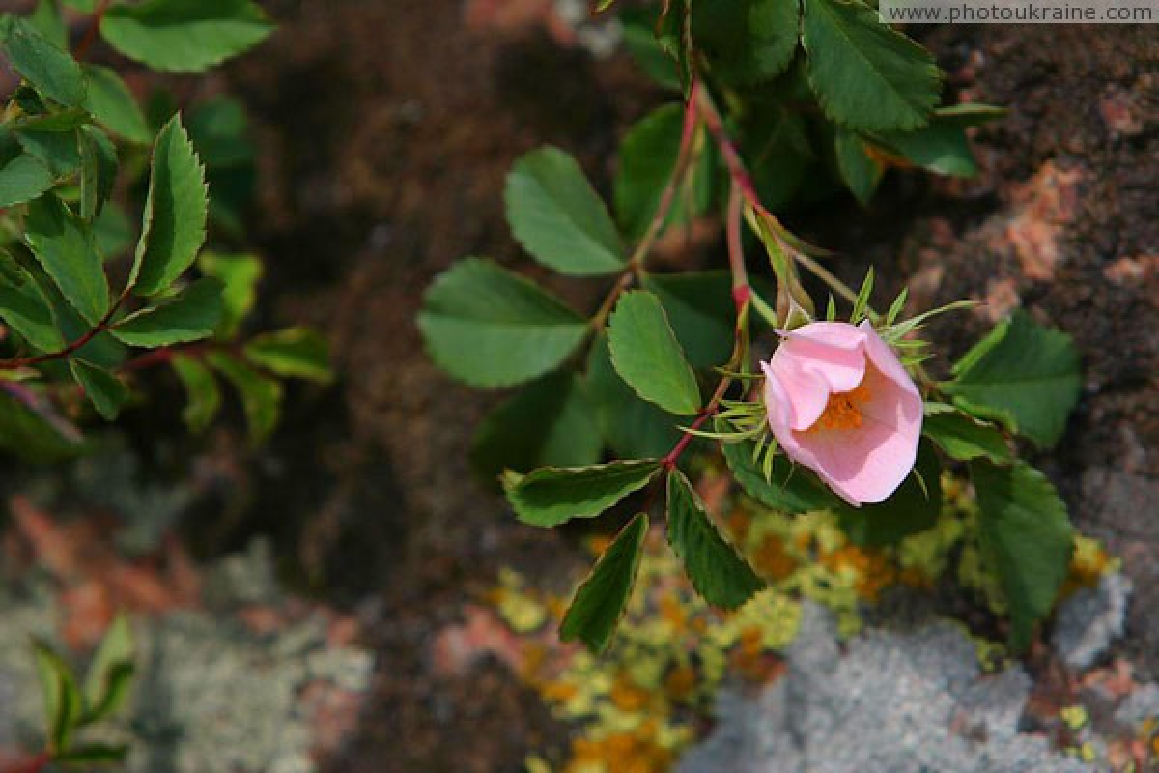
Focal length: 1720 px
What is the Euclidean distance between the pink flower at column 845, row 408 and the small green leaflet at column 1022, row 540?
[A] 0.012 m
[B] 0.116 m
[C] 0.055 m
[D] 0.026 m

C

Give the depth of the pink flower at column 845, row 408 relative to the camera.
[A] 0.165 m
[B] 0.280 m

B

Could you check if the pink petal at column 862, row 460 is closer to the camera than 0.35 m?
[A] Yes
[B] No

A

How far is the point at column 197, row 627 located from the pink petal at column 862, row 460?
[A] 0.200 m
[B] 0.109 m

A

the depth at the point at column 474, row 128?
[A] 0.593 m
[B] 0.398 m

B

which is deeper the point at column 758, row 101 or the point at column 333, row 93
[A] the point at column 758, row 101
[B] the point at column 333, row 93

B

